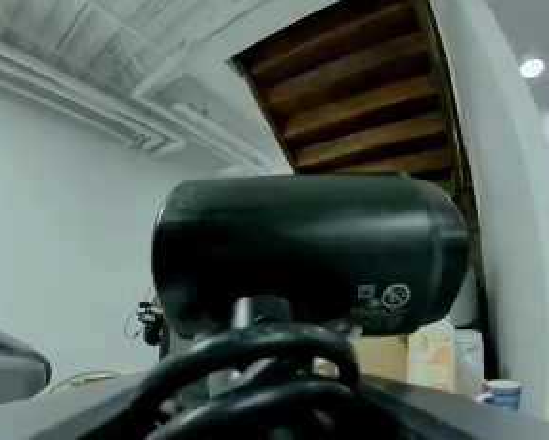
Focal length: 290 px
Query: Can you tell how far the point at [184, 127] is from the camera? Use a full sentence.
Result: The distance between the camera and the point at [184, 127] comes out to 2.73 m.
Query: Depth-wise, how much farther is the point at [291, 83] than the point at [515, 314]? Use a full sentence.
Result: The depth offset of the point at [291, 83] relative to the point at [515, 314] is 1.04 m.
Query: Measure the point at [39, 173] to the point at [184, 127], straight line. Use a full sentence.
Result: The real-world distance between the point at [39, 173] and the point at [184, 127] is approximately 1.40 m.
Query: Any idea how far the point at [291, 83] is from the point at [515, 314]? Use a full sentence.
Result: The point at [291, 83] and the point at [515, 314] are 1.99 m apart.
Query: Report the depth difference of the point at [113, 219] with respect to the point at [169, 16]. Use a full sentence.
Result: With the point at [169, 16] set to zero depth, the point at [113, 219] sits at 0.73 m.
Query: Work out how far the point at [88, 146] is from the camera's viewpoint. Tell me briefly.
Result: The depth at the point at [88, 146] is 2.36 m.
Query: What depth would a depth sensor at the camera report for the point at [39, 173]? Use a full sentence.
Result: Looking through the camera, the point at [39, 173] is about 1.95 m away.
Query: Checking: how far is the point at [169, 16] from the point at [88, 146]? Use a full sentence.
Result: Measured in 3D, the distance from the point at [169, 16] to the point at [88, 146] is 1.39 m.
